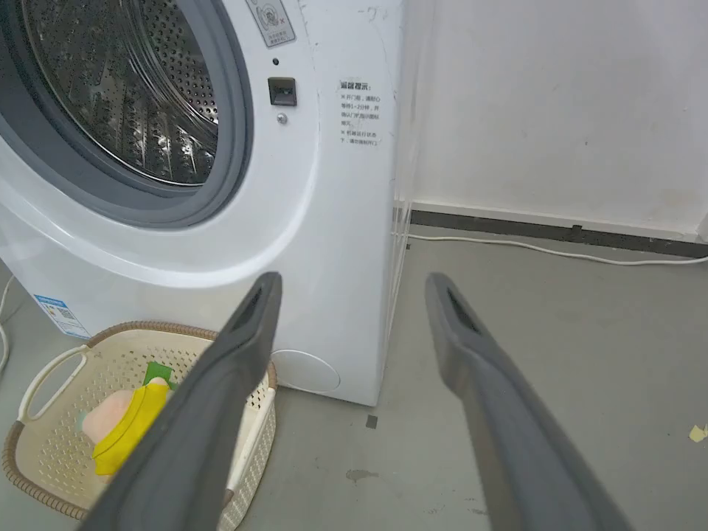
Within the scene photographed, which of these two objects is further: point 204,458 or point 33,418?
point 33,418

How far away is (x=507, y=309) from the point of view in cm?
74.5

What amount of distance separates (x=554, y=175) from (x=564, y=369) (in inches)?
16.42

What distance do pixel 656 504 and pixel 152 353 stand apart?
0.76 metres

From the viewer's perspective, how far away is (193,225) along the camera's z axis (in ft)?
1.38

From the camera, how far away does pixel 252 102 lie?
309 mm

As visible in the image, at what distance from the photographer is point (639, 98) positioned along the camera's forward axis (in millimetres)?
666

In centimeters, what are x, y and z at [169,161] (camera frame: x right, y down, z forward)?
(-27.7, -15.7, 52.5)

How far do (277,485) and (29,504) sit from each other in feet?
1.18

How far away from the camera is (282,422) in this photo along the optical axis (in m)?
0.57

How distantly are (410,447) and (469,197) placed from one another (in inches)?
22.97

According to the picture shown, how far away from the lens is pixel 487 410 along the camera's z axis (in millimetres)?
71

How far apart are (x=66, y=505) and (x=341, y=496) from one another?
32.1cm

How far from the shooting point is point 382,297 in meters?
0.39

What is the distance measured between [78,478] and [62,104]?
1.670 ft

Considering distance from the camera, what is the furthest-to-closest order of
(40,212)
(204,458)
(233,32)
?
(40,212)
(233,32)
(204,458)

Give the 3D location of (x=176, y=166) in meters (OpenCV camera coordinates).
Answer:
(-0.266, -0.149, 0.526)

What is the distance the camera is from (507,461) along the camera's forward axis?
0.06m

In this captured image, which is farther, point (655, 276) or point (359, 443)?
point (655, 276)

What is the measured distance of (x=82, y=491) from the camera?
0.47 meters

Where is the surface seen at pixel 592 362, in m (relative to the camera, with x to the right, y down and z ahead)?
(0.428, 0.174, 0.651)

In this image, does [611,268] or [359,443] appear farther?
[611,268]

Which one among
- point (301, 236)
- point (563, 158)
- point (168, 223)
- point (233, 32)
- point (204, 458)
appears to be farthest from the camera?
point (563, 158)
